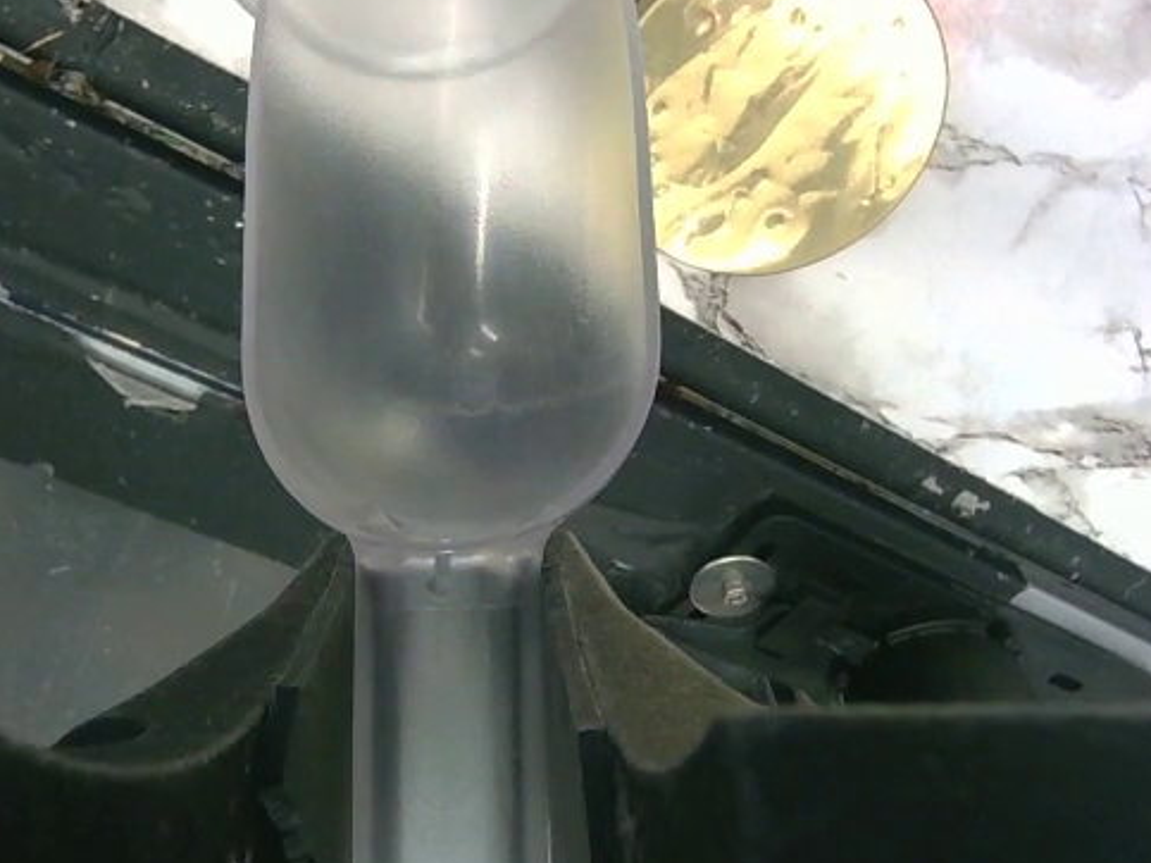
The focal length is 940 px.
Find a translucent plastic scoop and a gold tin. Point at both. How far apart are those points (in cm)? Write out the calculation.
Translucent plastic scoop: pixel (453, 277), depth ≈ 12.5 cm
Gold tin: pixel (792, 39), depth ≈ 21.1 cm
Offset in the image plane ≈ 10.0 cm
Depth offset = 21.1 - 12.5 = 8.6 cm
Total distance = √(offset in the image plane² + depth offset²) = √(10.0² + 8.6²) = 13.2 cm
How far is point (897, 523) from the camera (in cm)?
32.1
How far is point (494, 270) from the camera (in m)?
0.12
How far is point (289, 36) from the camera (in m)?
0.14
